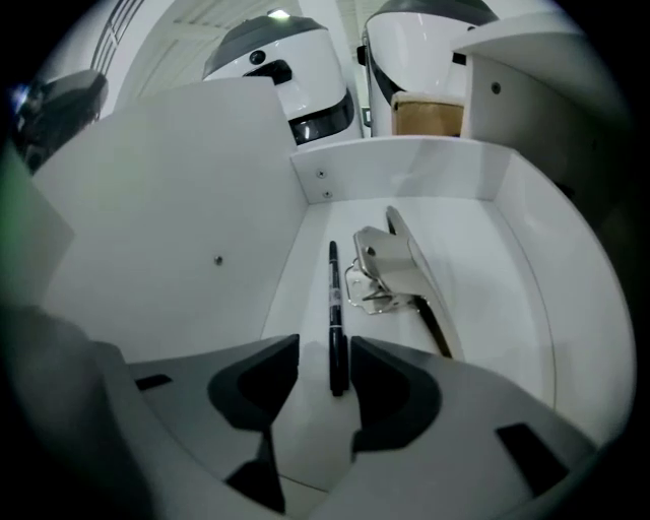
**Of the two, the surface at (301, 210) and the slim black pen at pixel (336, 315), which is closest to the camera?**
The slim black pen at pixel (336, 315).

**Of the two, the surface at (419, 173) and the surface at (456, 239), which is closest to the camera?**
The surface at (456, 239).

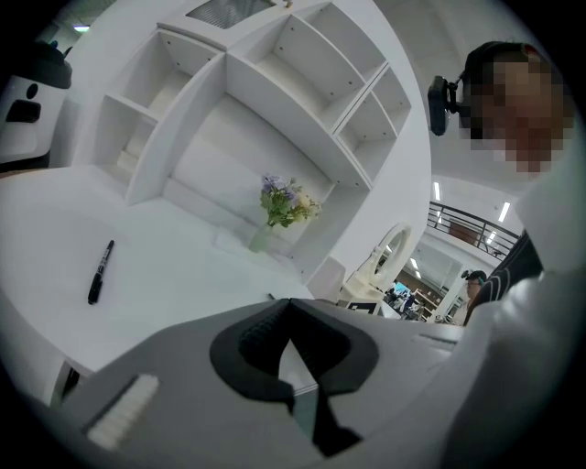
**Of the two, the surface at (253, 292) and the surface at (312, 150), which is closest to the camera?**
The surface at (253, 292).

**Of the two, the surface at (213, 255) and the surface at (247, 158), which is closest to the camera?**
The surface at (213, 255).

